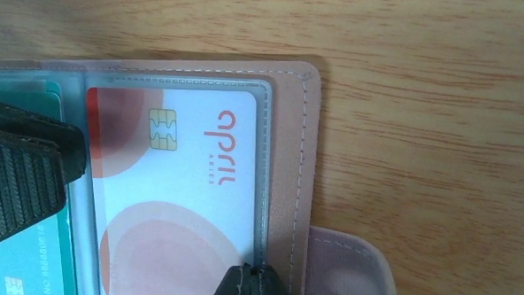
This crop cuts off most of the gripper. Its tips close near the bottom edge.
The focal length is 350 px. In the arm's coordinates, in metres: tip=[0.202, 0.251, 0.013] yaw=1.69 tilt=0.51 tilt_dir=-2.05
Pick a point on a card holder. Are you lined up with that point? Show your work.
Card holder: at (309, 172)
Where the gripper would land: (251, 284)
Gap right in the picture ≈ 0.015 m
Gap up in the picture ≈ 0.032 m
Picture right, in the arm's axes = (cos(yaw), sin(yaw)) = (cos(1.69), sin(1.69)) = (-0.119, 0.993)
Picture up, in the arm's axes = (-sin(yaw), cos(yaw)) = (-0.993, -0.119)
Move = gap right * picture right + gap up * picture up = 0.015 * (-0.119, 0.993) + 0.032 * (-0.993, -0.119) = (-0.034, 0.011) m
Target = tip + move = (0.202, 0.251) + (-0.034, 0.011) = (0.168, 0.262) m
Distance to move = sqrt((-0.034)^2 + 0.011^2) = 0.036 m
Lined up (within 0.02 m)? 0.036 >= 0.02, so no
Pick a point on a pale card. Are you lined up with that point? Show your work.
Pale card: at (181, 172)
Where the gripper would land: (251, 284)
Gap right in the picture ≈ -0.020 m
Gap up in the picture ≈ 0.031 m
Picture right, in the arm's axes = (cos(yaw), sin(yaw)) = (cos(1.69), sin(1.69)) = (-0.119, 0.993)
Picture up, in the arm's axes = (-sin(yaw), cos(yaw)) = (-0.993, -0.119)
Move = gap right * picture right + gap up * picture up = -0.020 * (-0.119, 0.993) + 0.031 * (-0.993, -0.119) = (-0.028, -0.024) m
Target = tip + move = (0.202, 0.251) + (-0.028, -0.024) = (0.174, 0.227) m
Distance to move = sqrt((-0.028)^2 + (-0.024)^2) = 0.037 m
Lined up (within 0.02 m)? 0.037 >= 0.02, so no
